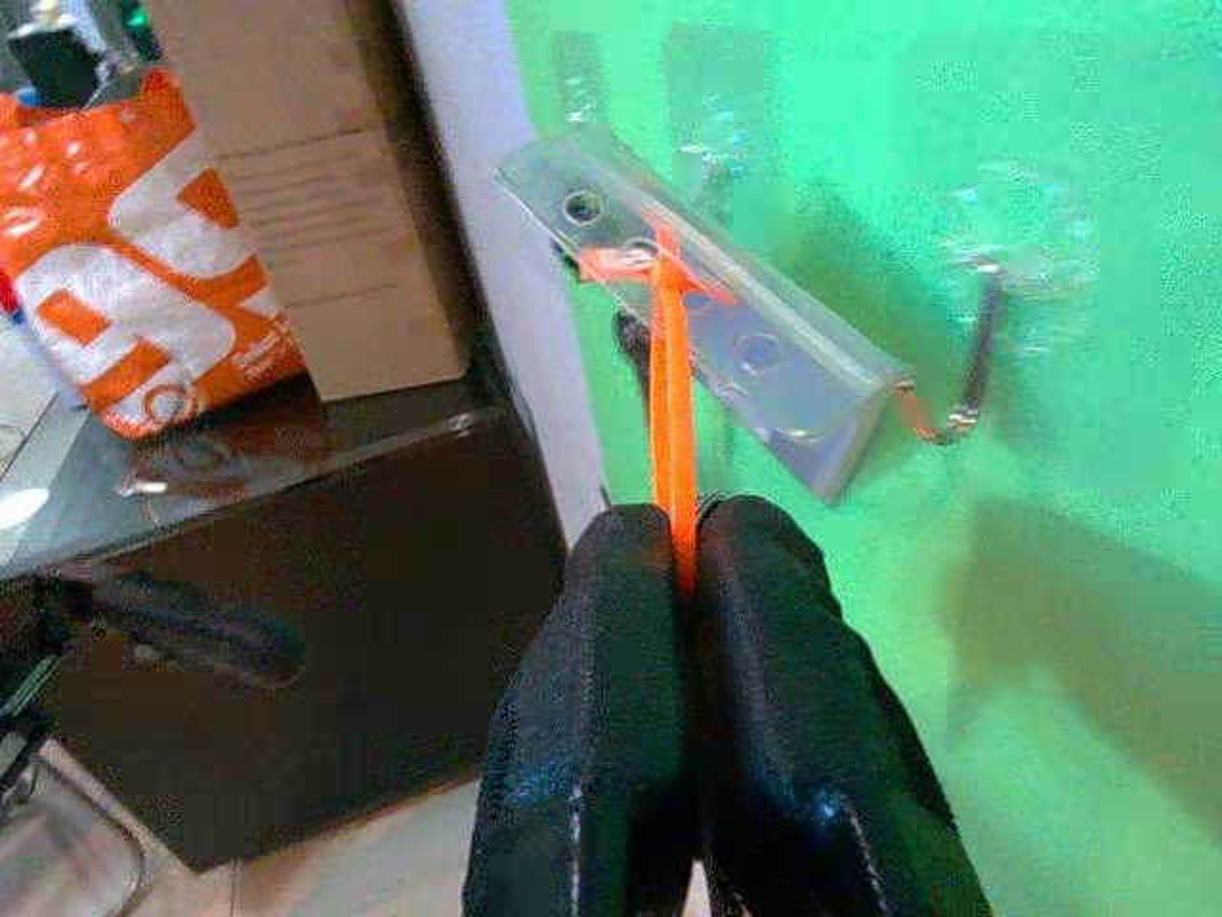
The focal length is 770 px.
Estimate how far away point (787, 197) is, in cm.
15.9
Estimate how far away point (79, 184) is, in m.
0.759
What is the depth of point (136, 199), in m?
0.775
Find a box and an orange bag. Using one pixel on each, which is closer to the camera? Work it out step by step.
Box: at (298, 90), depth ~ 70.8 cm
Orange bag: at (134, 268), depth ~ 80.2 cm
Comparison: 70.8 < 80.2
Answer: box
